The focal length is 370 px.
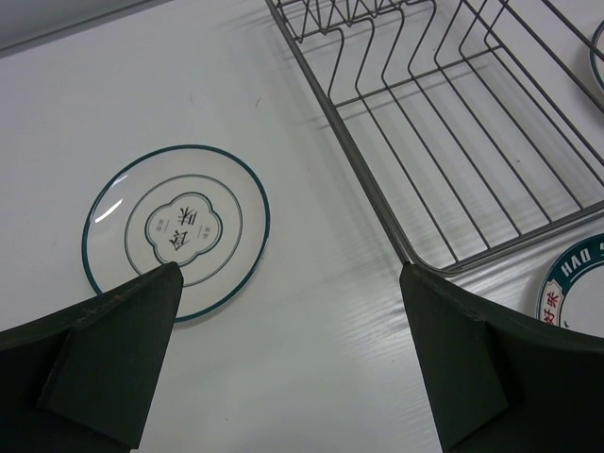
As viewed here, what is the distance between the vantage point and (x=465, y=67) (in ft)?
1.353

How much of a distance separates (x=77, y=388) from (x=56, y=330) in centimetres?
1.4

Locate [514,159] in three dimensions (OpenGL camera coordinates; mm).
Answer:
(207, 67, -363)

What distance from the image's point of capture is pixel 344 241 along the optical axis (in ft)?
1.130

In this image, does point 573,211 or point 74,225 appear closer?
point 573,211

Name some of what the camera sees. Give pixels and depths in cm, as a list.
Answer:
- pale plate (180, 227): 36.0 cm

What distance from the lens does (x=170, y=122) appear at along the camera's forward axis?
1.364ft

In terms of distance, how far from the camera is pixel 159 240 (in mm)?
356

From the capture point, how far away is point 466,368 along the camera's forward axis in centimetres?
9.2

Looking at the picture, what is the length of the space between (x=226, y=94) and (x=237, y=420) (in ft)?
1.103

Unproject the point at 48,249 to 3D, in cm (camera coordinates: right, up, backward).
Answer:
(-25.7, -2.3, -36.6)

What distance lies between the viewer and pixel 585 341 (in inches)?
2.79

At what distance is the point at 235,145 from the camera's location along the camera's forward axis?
39.6 cm

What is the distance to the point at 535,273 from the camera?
319 mm

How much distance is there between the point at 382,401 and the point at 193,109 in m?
0.355

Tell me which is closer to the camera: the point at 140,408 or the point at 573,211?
the point at 140,408

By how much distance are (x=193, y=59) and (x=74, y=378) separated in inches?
17.68

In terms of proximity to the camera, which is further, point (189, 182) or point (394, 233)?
point (189, 182)
